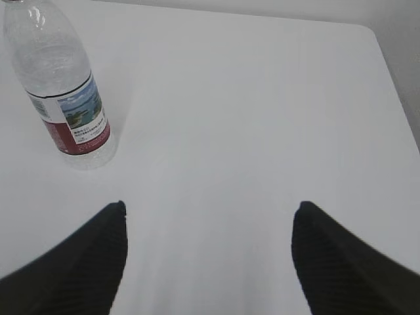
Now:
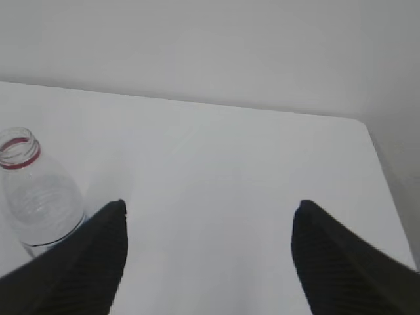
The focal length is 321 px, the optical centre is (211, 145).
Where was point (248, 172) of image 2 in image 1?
[252, 72]
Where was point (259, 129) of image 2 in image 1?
[264, 34]
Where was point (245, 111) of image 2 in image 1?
[249, 18]
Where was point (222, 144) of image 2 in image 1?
[225, 47]
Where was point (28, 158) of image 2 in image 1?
out of view
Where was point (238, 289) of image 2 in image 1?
[241, 167]
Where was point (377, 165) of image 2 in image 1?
[383, 66]
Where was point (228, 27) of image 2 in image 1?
out of view
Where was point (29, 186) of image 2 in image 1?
[33, 27]
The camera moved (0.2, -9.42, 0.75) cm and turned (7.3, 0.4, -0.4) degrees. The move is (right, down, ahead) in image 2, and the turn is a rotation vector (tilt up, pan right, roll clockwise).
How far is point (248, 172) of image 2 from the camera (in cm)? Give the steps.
Same point in image 1: (252, 72)
Lens distortion: small
Without the rotation = (252, 72) rotated by (-7.3, -0.4, 0.4) degrees = (249, 114)
Parallax in y = 114 - 172 = -58 px
Pixels from centre = 114 - 145 = -31 px
Depth = (focal length × move down - pixels from centre × move ahead) / parallax = (321 × (-9.42) - (-31) × 0.75) / (-58) = (-3023.82 - (-23.25)) / (-58) = -3000.57 / (-58) = 51.7 cm
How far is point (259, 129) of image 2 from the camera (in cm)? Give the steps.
Same point in image 1: (264, 34)
Lens distortion: small
Without the rotation = (264, 34) rotated by (-7.3, -0.4, 0.4) degrees = (261, 79)
Parallax in y = 79 - 129 = -50 px
Pixels from centre = 79 - 145 = -66 px
Depth = (focal length × move down - pixels from centre × move ahead) / parallax = (321 × (-9.42) - (-66) × 0.75) / (-50) = (-3023.82 - (-49.5)) / (-50) = -2974.32 / (-50) = 59.5 cm
